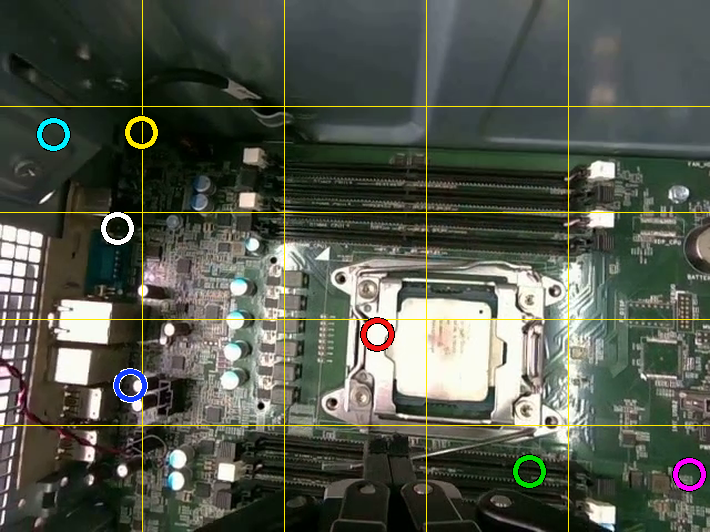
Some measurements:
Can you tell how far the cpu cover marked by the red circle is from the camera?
190mm
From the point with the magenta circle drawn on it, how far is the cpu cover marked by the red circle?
141mm
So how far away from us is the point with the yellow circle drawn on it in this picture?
207mm
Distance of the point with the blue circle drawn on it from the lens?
203mm
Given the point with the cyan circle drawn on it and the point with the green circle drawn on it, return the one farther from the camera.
the point with the green circle drawn on it
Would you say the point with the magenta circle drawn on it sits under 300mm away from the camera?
yes
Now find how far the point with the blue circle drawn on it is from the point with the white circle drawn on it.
74mm
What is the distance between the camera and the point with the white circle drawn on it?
210mm
